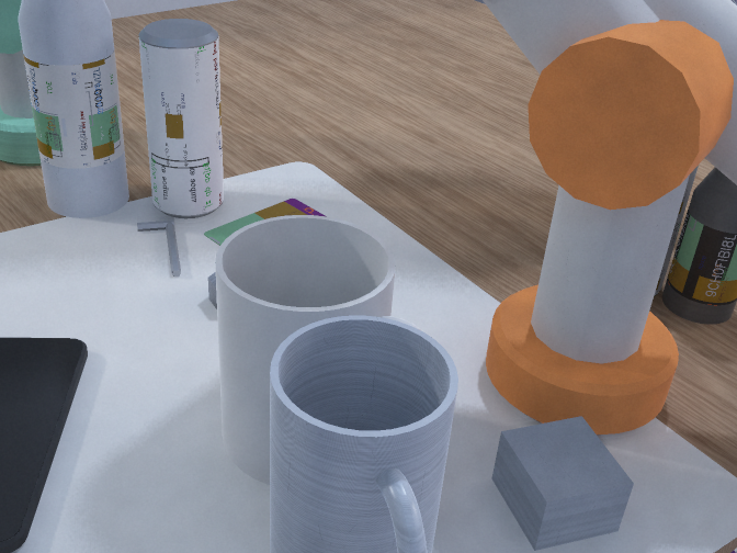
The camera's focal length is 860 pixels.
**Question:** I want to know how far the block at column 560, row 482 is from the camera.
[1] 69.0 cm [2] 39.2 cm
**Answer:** 2

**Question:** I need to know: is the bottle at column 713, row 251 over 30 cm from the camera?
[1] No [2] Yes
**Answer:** 2

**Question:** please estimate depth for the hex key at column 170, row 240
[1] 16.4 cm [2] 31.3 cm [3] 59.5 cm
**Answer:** 3

